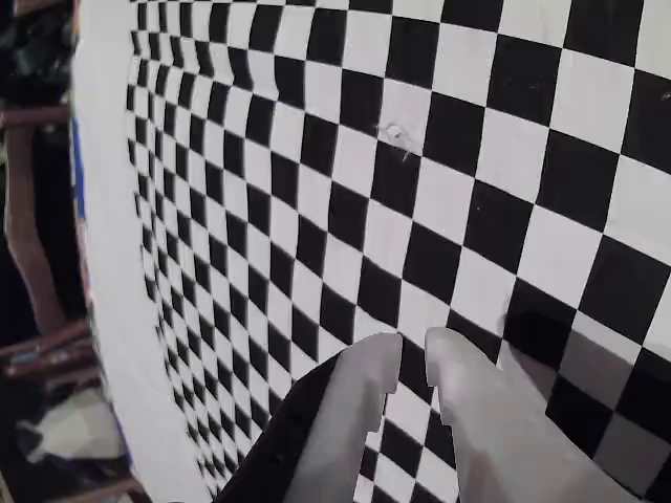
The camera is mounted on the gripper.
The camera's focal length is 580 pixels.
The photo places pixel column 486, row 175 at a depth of 14.9 centimetres.
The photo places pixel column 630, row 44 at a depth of 10.8 centimetres.
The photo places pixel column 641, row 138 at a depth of 11.2 centimetres.
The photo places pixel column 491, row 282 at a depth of 15.6 centimetres.
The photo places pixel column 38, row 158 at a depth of 75.1 centimetres.
